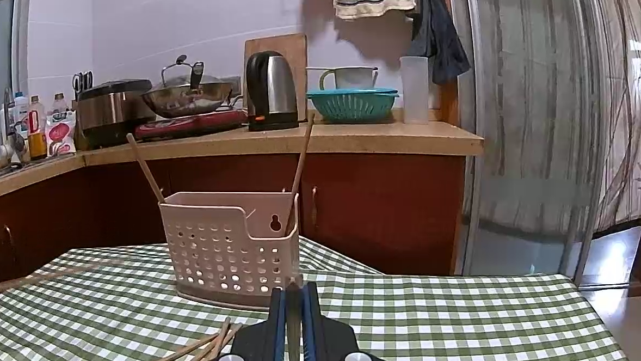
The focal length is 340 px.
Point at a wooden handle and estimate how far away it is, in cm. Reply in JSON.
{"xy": [158, 193], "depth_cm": 42.2}
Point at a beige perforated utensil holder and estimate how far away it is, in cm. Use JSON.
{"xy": [233, 251], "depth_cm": 41.3}
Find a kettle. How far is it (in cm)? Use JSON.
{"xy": [272, 109], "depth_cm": 88.8}
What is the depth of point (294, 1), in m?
1.128
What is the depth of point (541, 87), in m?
1.152
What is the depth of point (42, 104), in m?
1.056
